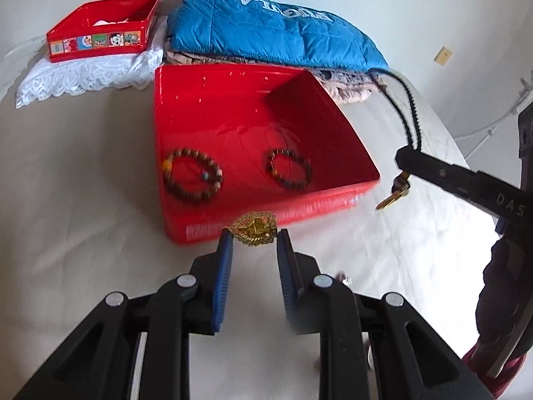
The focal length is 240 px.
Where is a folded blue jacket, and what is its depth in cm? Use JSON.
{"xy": [273, 27], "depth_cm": 37.5}
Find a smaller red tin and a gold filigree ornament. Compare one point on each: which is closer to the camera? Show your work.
Smaller red tin: pixel (102, 27), depth ≈ 30.4 cm
Gold filigree ornament: pixel (255, 227), depth ≈ 12.9 cm
Depths: 12.9 < 30.4
Closer to the camera: gold filigree ornament
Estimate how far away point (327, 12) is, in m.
0.478
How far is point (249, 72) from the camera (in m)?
0.345
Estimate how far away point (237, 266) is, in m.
0.233
